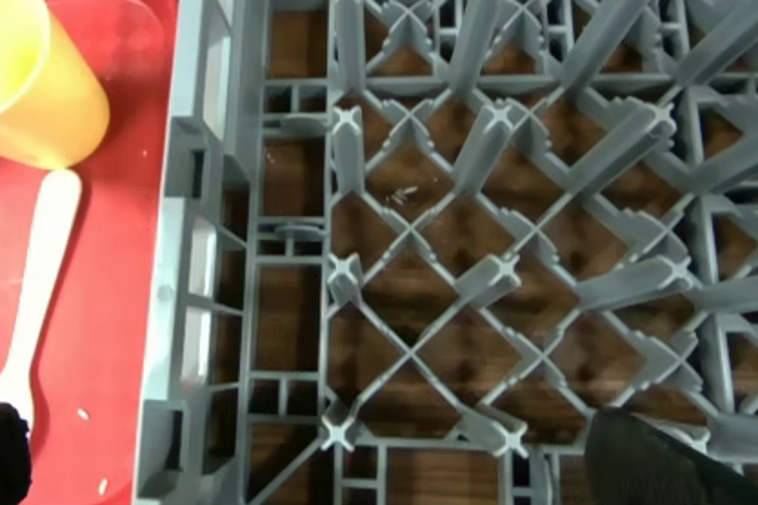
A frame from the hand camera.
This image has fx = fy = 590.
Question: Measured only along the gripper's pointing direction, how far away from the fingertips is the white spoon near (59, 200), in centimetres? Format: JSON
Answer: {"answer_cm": 20.7}

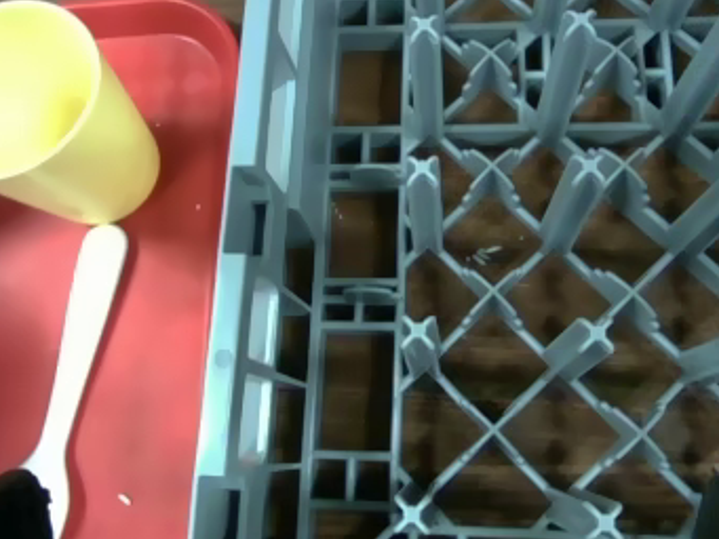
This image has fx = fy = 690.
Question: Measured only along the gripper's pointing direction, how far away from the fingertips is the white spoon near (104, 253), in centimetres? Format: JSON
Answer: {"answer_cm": 21.5}

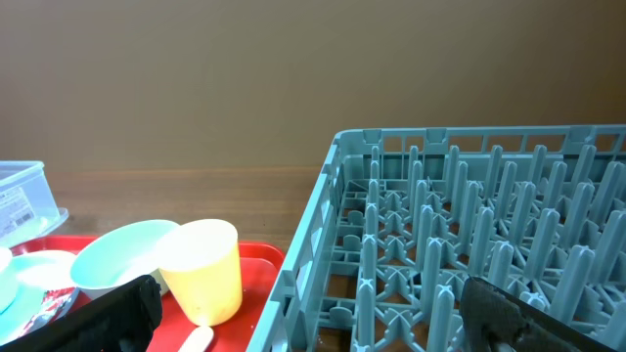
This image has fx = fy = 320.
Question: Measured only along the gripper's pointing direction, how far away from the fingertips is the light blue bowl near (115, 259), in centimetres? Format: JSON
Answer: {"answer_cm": 23.5}

